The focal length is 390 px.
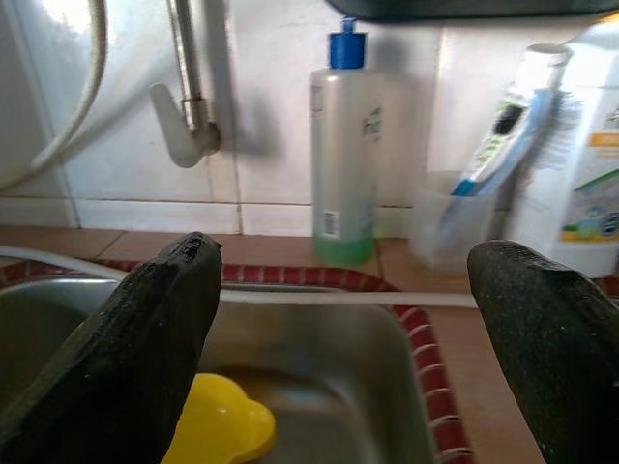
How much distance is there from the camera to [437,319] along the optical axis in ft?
0.992

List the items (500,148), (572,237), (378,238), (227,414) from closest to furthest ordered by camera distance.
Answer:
1. (500,148)
2. (572,237)
3. (227,414)
4. (378,238)

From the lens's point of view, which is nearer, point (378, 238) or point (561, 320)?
point (561, 320)

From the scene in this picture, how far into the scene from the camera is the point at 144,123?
0.389m

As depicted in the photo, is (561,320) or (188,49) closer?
(561,320)

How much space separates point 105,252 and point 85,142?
117 mm

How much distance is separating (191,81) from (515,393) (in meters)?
0.339

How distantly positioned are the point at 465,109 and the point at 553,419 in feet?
1.124

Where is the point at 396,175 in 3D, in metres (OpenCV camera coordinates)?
(0.089, -0.050, 0.388)

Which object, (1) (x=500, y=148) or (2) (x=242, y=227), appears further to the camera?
(2) (x=242, y=227)

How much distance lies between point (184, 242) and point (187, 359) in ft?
0.092

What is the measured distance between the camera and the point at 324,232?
0.363 metres

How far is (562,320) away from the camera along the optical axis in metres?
0.066

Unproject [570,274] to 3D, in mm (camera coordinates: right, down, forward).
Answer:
(50, 9, 73)

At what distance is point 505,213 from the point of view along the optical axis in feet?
1.219

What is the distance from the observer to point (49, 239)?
42.5 centimetres

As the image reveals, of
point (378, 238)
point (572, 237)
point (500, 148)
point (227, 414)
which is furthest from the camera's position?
point (378, 238)

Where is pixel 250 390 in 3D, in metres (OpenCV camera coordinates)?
(-0.059, 0.168, 0.391)

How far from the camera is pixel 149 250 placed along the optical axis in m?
0.404

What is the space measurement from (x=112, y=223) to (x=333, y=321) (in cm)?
28.0

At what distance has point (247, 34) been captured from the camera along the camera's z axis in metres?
0.350

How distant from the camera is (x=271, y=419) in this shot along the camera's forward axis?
33.9 centimetres

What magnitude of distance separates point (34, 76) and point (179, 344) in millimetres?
427
